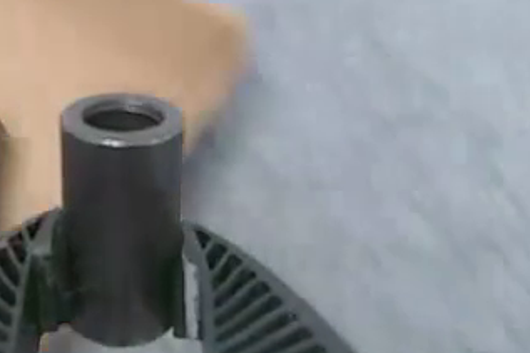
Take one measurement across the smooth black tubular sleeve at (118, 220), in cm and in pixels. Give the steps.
Real size ≈ 1.9 cm
Edge pixels: (59, 221), (181, 220)
Apparent size = sqrt((181 - 59)^2 + (221 - 220)^2) = 122 px
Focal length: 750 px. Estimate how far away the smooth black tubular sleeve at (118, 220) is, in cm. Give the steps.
Depth = focal length * real size / apparent size = 750 * 1.9 / 122 = 11.7 cm
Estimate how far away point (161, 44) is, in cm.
31.8
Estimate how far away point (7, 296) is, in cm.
10.5
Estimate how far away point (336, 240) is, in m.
0.287
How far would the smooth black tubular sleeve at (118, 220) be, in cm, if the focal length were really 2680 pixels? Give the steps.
Depth = focal length * real size / apparent size = 2680 * 1.9 / 122 = 41.7 cm
